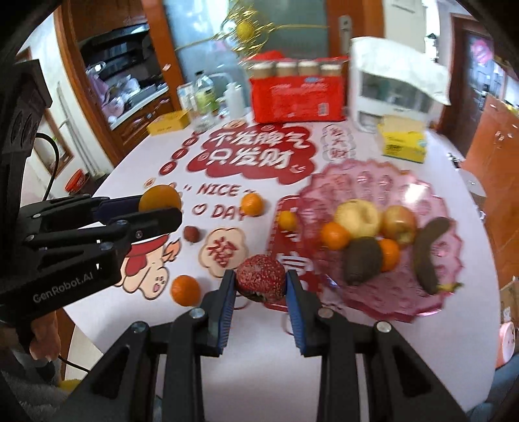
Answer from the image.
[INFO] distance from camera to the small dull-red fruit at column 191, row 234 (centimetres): 31.7
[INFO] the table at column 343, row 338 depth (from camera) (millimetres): 61
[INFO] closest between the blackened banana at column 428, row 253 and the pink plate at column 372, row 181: blackened banana
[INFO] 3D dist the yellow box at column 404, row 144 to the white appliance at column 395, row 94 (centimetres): 15.8
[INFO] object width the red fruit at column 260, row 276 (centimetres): 2.9
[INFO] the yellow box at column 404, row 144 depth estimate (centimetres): 36.5
